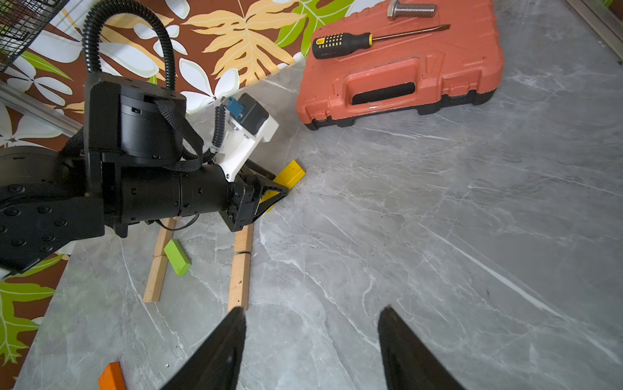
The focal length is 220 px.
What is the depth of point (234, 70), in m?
0.558
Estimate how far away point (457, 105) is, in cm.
29.9
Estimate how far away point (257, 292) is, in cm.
32.0
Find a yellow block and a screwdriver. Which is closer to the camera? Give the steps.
Yellow block: at (290, 173), depth ≈ 36.1 cm
Screwdriver: at (367, 39), depth ≈ 31.8 cm
Comparison: 31.8 < 36.1
Closer: screwdriver
